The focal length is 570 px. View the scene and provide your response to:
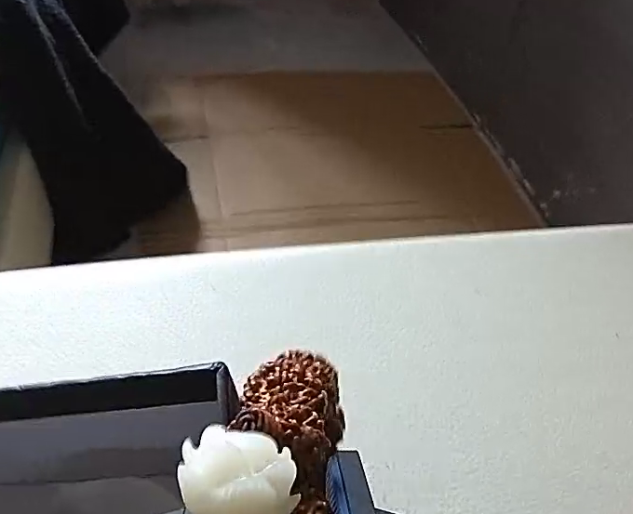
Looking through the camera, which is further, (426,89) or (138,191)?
(426,89)

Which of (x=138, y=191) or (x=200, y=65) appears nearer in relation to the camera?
(x=138, y=191)

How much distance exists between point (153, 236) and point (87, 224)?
0.134 metres

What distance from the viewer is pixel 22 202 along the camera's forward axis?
552 millimetres

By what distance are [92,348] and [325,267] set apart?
0.341ft

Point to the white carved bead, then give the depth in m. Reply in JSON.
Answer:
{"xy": [236, 479], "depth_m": 0.083}

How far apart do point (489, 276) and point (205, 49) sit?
3.972ft

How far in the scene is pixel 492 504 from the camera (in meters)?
0.183

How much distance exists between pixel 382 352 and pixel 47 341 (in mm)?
133

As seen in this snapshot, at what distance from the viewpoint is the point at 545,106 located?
37.39 inches

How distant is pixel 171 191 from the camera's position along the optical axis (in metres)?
0.866

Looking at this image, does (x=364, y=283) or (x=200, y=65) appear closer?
(x=364, y=283)

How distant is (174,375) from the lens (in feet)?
0.438

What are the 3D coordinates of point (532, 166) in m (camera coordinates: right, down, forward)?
(0.404, -0.174, 1.011)

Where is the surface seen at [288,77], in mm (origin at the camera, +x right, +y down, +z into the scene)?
(-59, -403, 1240)

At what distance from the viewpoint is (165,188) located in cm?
85.4

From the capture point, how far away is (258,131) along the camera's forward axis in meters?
1.086

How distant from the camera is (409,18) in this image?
1437 mm
